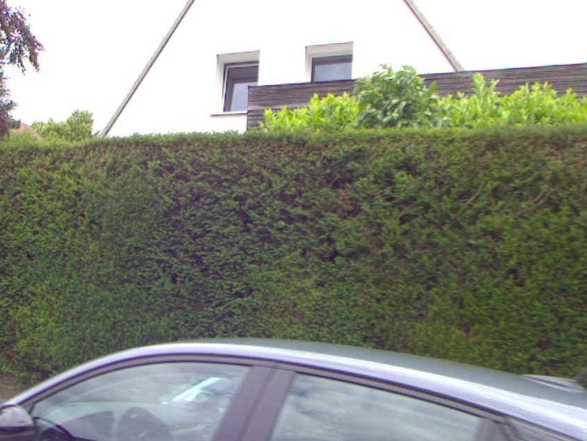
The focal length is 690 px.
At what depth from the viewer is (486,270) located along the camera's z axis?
4.75 meters

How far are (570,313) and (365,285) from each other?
4.27 ft

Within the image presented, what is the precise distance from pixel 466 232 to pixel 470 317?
1.81ft

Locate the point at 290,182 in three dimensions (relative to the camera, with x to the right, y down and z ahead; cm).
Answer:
(-4, -28, 539)

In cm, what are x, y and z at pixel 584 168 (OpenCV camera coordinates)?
(177, -29, 468)

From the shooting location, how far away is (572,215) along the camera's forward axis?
4.59 meters

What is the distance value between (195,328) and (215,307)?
249mm

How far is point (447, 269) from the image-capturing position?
4835mm

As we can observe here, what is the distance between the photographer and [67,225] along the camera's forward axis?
6.25 m

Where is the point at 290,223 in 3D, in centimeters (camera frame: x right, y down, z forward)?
(-4, 3, 554)

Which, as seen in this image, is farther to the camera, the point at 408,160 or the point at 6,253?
the point at 6,253

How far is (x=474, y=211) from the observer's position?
4875 millimetres

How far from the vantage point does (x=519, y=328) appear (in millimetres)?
4587

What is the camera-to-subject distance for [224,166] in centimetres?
562

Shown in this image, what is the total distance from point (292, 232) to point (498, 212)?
147cm

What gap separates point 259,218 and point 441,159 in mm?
1408

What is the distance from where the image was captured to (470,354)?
4707 mm

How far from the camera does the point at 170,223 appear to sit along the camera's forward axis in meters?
5.77

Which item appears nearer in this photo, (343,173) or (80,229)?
(343,173)

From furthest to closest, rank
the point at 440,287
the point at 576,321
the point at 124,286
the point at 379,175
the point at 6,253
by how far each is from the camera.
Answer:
the point at 6,253 > the point at 124,286 > the point at 379,175 > the point at 440,287 > the point at 576,321

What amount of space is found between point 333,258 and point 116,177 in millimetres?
2230

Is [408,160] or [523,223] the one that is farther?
[408,160]

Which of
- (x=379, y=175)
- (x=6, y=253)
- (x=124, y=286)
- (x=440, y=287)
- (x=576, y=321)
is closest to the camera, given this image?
(x=576, y=321)
